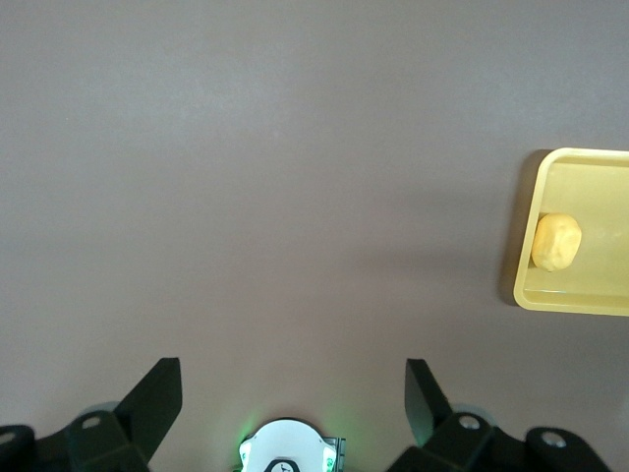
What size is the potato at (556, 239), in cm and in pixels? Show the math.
Actual size ≈ 8.7 cm
Opposite edges: (548, 271), (564, 214)
Size in pixels = √((564 − 548)² + (271 − 214)²) = 59 px
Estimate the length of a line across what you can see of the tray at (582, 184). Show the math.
Actual size ≈ 25.5 cm
Opposite edges: (570, 311), (578, 148)
Size in pixels = √((578 − 570)² + (311 − 148)²) = 163 px
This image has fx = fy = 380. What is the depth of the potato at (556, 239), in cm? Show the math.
Distance from the camera = focal length × actual size ÷ size in pixels = 380 × 8.7 ÷ 59 = 56.0 cm
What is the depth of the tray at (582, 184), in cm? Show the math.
Distance from the camera = focal length × actual size ÷ size in pixels = 380 × 25.5 ÷ 163 = 59.4 cm
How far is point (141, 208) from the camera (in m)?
0.612
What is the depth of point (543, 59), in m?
0.531
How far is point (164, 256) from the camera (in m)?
0.630
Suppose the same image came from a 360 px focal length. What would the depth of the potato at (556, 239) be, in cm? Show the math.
Distance from the camera = focal length × actual size ÷ size in pixels = 360 × 8.7 ÷ 59 = 53.1 cm
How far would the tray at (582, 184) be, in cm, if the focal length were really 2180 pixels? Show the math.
Distance from the camera = focal length × actual size ÷ size in pixels = 2180 × 25.5 ÷ 163 = 341.0 cm
